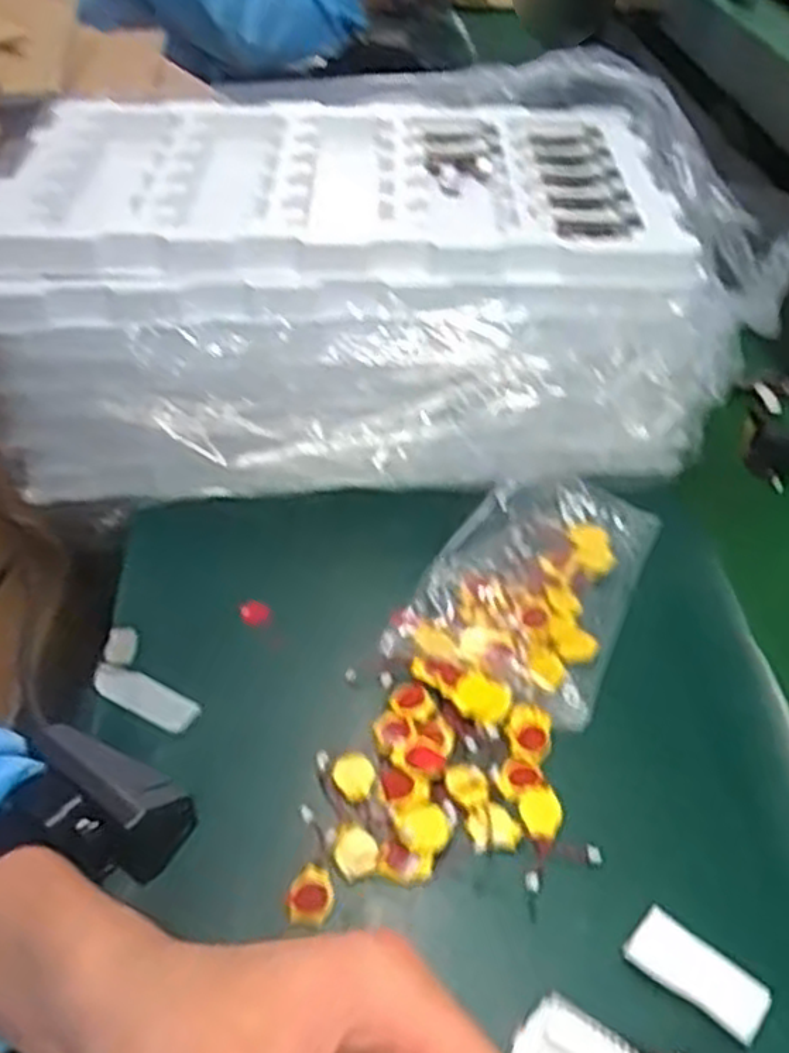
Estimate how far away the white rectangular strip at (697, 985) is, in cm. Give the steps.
Edges: (633, 930), (762, 1025)
Physical size ≈ 6.8 cm
Size in pixels = √((762 - 633)² + (1025 - 930)²) = 160 px
Focal length ≈ 960 px
Distance = focal length × physical size / size in pixels = 960 × 6.8 / 160 = 40.8 cm
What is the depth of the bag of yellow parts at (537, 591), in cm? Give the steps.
Edges: (638, 508), (555, 727)
Physical size ≈ 13.7 cm
Size in pixels = √((638 - 555)² + (727 - 508)²) = 234 px
Distance = focal length × physical size / size in pixels = 960 × 13.7 / 234 = 56.2 cm
